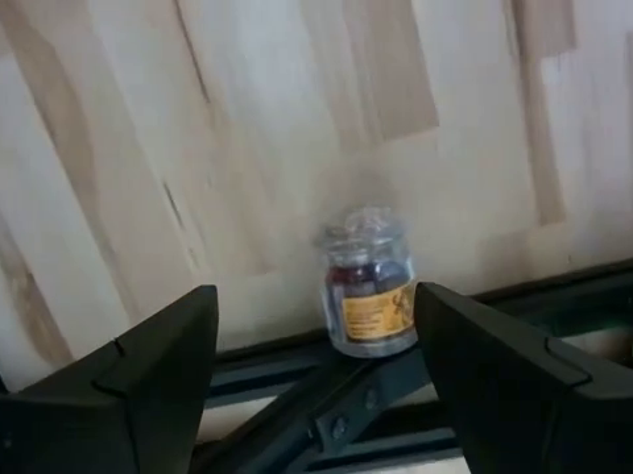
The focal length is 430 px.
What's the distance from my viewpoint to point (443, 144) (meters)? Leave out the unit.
0.190
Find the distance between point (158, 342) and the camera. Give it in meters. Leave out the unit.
0.071
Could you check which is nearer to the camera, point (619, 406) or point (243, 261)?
point (619, 406)
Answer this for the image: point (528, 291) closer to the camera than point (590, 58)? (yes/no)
no
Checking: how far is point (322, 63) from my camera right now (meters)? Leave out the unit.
0.182
